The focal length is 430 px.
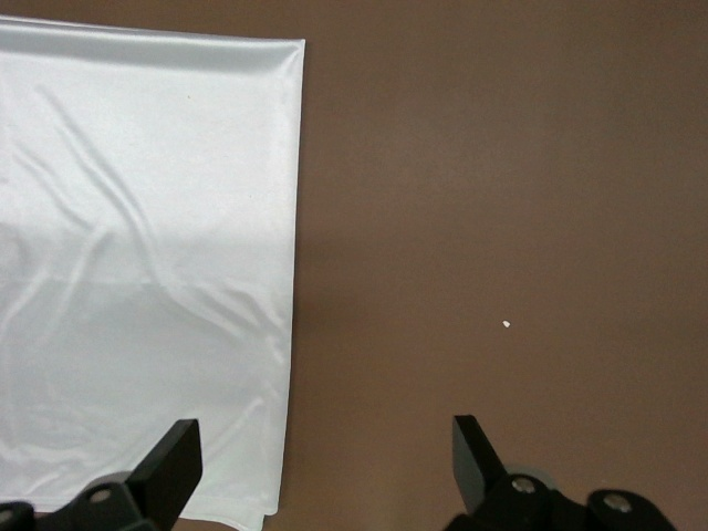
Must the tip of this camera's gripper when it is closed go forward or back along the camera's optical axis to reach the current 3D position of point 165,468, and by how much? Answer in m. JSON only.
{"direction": "back", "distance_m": 0.044}

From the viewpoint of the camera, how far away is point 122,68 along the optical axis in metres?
0.548

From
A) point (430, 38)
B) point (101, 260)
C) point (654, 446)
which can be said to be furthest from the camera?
point (654, 446)

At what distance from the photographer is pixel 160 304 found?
60.1 cm

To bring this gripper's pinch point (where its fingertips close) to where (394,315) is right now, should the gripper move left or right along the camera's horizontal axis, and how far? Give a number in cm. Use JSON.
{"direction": "right", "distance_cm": 6.4}

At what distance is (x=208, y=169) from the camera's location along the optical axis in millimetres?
569

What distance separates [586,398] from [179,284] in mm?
606

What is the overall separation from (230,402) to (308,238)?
0.880 feet

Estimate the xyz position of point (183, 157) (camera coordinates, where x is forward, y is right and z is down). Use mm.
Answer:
(567, -231, -146)

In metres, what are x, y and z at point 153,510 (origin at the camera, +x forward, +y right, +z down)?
(0.116, -0.056, 0.067)

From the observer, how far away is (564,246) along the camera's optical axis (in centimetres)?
58.1

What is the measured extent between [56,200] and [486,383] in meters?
0.650

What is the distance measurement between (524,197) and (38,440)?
31.17 inches

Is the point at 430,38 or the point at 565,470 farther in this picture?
the point at 565,470

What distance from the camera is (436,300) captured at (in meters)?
0.596

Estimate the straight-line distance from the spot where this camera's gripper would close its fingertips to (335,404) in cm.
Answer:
48.3

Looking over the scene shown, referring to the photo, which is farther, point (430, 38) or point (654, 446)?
point (654, 446)

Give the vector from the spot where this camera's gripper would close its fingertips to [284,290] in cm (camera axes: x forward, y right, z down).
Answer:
(43.1, -8.8, -2.8)

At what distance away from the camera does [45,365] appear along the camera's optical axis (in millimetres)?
618

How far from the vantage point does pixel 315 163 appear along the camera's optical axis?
0.567 metres

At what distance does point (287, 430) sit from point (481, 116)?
0.519m

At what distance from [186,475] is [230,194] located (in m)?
0.481

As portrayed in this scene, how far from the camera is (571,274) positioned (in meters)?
0.588

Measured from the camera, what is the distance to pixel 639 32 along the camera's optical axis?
0.534 metres

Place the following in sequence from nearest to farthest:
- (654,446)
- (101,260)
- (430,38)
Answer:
(430,38) < (101,260) < (654,446)

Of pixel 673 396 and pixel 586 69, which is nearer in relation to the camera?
pixel 586 69

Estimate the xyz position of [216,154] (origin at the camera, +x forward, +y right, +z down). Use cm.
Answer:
(56.6, -18.6, -15.0)
